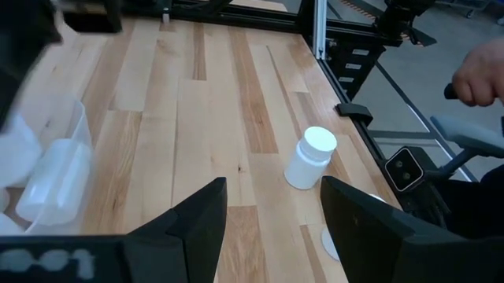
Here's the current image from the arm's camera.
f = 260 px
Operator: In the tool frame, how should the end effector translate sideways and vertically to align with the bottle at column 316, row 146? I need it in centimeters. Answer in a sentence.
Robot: Aligning the claw with the bottle at column 316, row 146 in gripper coordinates takes 5.2 centimeters right and 3.5 centimeters down.
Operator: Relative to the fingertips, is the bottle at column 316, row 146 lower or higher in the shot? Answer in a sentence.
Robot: The bottle at column 316, row 146 is higher in the shot.
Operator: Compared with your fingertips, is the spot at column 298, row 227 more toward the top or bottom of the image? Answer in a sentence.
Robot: The spot at column 298, row 227 is nearer the bottom of the image than the fingertips.
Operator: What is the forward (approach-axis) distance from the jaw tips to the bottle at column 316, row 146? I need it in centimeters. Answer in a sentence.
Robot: To be level with the bottle at column 316, row 146, the gripper must still advance 14.6 centimeters.
